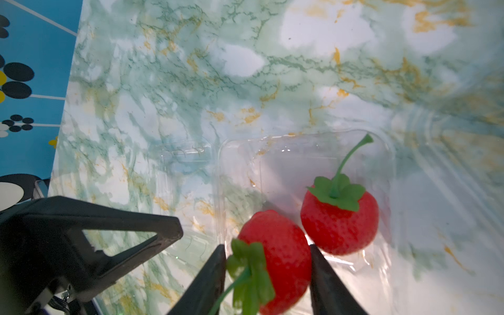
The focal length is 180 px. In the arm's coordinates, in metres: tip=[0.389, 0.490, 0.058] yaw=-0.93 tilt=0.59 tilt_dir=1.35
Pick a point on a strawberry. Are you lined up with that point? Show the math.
Strawberry: at (268, 265)
Going straight down, the gripper lands at: (262, 254)
Gap right in the picture ~ 0.009 m
Gap up in the picture ~ 0.003 m
Picture right, in the arm's axes = (cos(yaw), sin(yaw)) = (cos(-0.93), sin(-0.93)) = (0.598, -0.802)
Picture up, in the arm's axes = (-sin(yaw), cos(yaw)) = (0.802, 0.598)
Move = gap right * picture right + gap up * picture up = 0.009 * (0.598, -0.802) + 0.003 * (0.802, 0.598) = (0.008, -0.005) m
Target = tip + move = (0.389, 0.490) + (0.008, -0.005) = (0.397, 0.485) m
Length of the move = sqrt(0.008**2 + (-0.005)**2) = 0.009 m
Lined up (within 0.02 m)? 0.009 < 0.02, so yes
